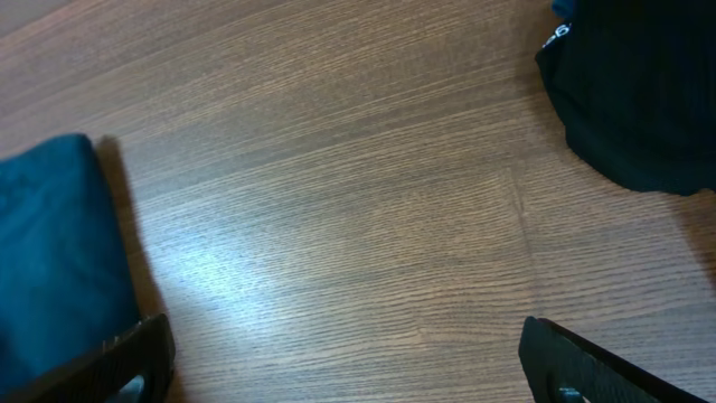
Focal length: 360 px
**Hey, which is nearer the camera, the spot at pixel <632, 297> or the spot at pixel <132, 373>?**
The spot at pixel <132, 373>

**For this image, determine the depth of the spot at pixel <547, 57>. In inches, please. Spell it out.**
Nine inches

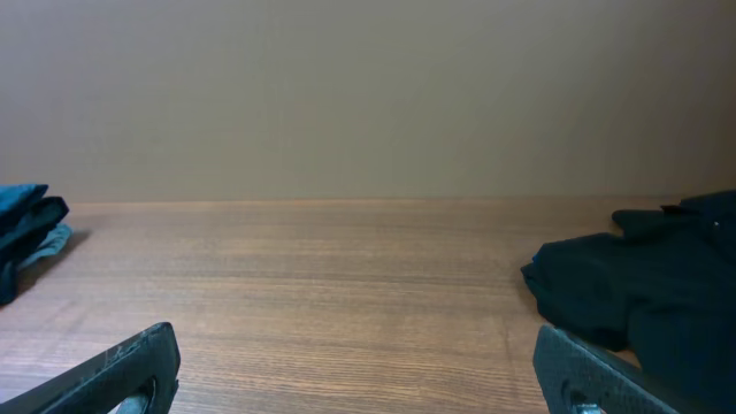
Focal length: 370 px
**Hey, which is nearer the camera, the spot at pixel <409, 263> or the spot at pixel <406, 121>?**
The spot at pixel <409, 263>

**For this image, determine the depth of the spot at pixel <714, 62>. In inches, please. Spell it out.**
Nineteen inches

